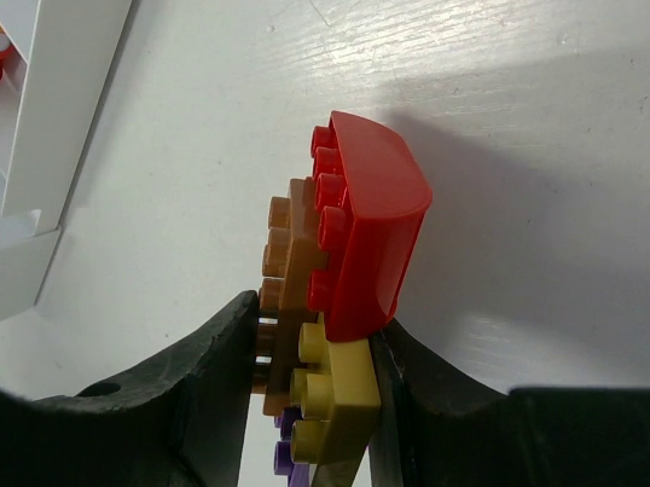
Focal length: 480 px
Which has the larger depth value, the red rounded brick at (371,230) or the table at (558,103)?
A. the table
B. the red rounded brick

A

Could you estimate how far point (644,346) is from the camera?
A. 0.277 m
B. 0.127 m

B

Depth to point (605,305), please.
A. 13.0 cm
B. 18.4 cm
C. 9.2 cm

A

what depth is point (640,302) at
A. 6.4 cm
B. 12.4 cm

B

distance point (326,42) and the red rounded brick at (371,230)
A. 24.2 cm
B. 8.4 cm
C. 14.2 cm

B

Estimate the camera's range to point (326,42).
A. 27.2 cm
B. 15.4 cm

B

